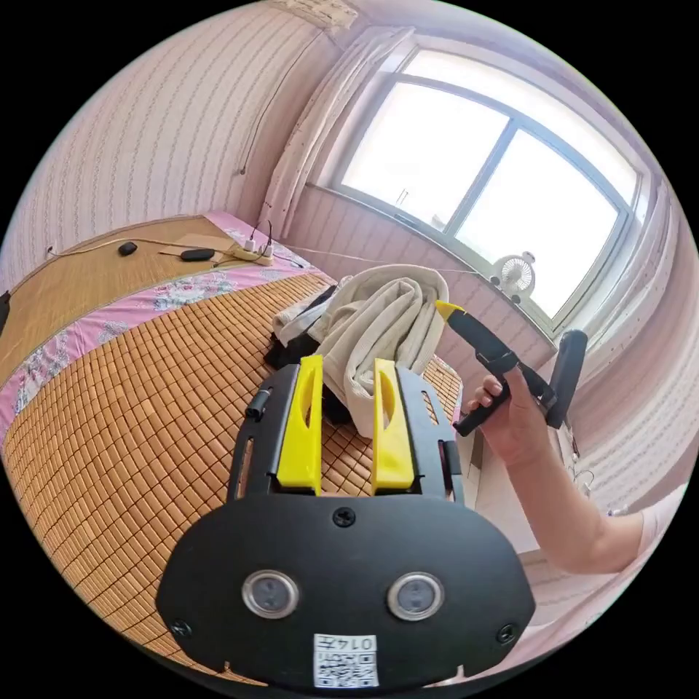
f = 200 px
Point (394, 437) appears at a camera distance of 3.0 inches.
The straight-line distance between point (517, 349) and point (397, 476) is 60.4 inches.
Out of point (310, 528) and point (461, 344), closest to the camera is point (310, 528).
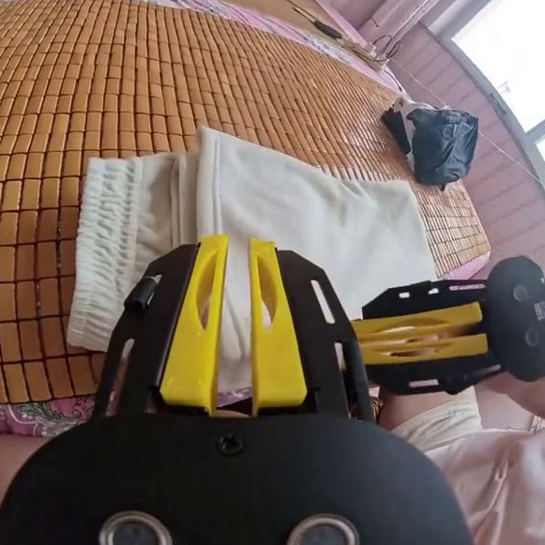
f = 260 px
Point (347, 106) appears at a camera distance of 25.0 inches.
The straight-line distance between point (89, 116) and point (452, 91) is 80.3 inches.
Out of point (123, 339) and point (261, 95), closest to the camera is point (123, 339).
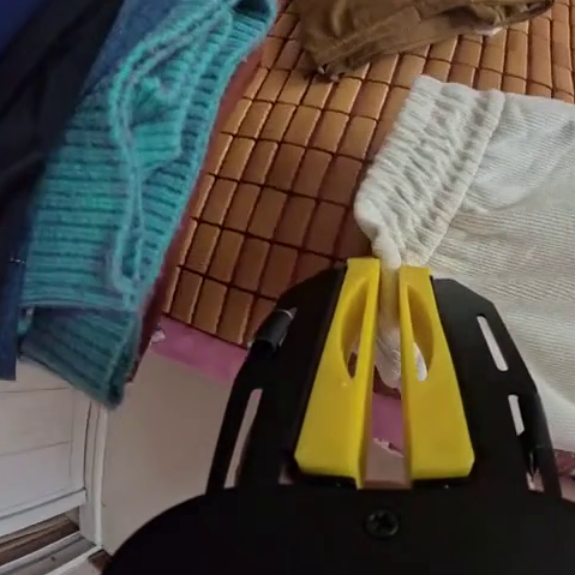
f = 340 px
Point (91, 268) appears at a camera distance of 5.9 inches.
The straight-line distance between point (160, 490) and point (267, 357) is 40.2 inches.
Out of point (93, 279) and point (348, 52), closest to the camera is point (93, 279).
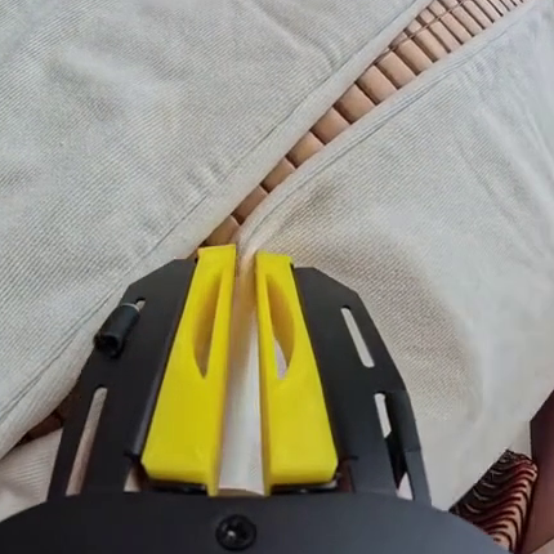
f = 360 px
Point (237, 106) appears at a camera distance of 6.8 inches.
The straight-line distance between point (165, 442) and point (16, 119) is 7.0 inches.
Out of point (16, 119) and point (165, 442), closest to the camera is point (165, 442).
